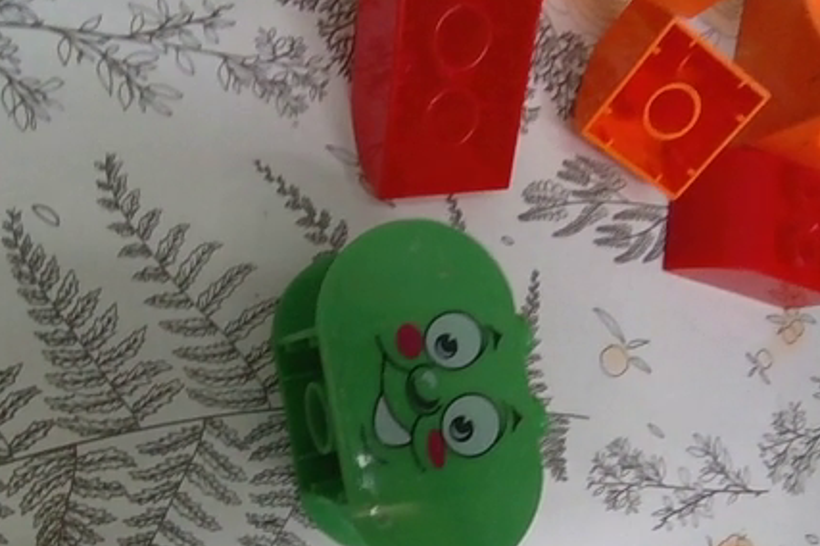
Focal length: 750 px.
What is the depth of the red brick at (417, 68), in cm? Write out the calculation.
True size ≈ 3.6 cm
Opposite edges: (353, 63), (529, 79)
Apparent size = √((529 - 353)² + (79 - 63)²) = 177 px
Distance = focal length · true size / apparent size = 750 · 3.6 / 177 = 15.3 cm
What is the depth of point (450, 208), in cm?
17.0
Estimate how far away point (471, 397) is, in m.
0.132
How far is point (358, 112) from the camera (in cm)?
15.8
